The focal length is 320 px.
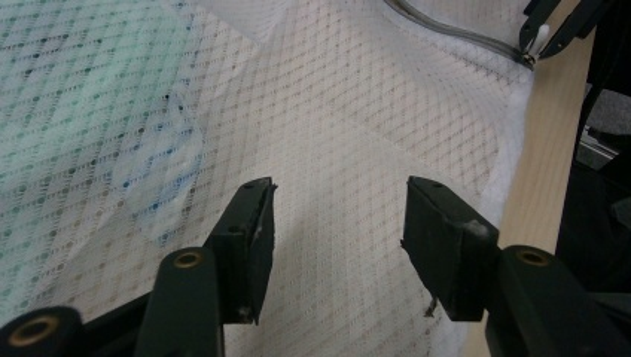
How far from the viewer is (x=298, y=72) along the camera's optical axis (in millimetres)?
182

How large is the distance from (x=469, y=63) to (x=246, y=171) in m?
0.17

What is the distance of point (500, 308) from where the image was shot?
2.62 inches

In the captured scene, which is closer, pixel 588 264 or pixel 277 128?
pixel 277 128

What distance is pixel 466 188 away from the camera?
0.552ft

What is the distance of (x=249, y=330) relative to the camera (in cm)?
12.2

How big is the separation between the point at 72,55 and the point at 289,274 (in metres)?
0.14

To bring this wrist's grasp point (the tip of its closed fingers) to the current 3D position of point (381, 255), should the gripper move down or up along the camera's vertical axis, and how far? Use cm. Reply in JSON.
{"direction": "down", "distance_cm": 2.6}

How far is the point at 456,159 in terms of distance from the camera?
175 mm

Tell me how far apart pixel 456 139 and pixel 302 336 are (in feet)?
0.43

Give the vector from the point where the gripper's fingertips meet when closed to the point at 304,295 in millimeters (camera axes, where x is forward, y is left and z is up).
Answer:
(17, 14, -40)

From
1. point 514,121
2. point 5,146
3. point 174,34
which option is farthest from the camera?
point 514,121

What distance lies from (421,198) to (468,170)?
10.1cm

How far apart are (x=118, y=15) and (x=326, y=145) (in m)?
0.12

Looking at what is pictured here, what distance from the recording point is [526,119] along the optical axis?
0.20 meters

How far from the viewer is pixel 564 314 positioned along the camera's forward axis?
0.169 ft

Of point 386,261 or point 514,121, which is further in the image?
point 514,121

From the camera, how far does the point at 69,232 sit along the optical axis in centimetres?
12.6

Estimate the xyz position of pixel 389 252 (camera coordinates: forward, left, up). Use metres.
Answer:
(0.145, -0.033, -0.033)

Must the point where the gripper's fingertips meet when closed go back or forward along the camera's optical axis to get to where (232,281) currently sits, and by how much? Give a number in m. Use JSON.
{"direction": "back", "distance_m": 0.044}

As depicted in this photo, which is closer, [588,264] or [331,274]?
[331,274]

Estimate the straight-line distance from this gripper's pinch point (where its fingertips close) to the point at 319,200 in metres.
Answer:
0.04

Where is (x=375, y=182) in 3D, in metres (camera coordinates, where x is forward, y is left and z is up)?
(0.160, -0.030, -0.002)

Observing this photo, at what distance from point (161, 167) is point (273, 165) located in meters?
0.05

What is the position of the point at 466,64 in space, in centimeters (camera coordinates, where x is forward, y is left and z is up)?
(21.3, -10.0, 7.6)

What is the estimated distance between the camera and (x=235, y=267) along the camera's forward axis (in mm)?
69

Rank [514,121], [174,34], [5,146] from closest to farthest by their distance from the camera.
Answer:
1. [5,146]
2. [174,34]
3. [514,121]
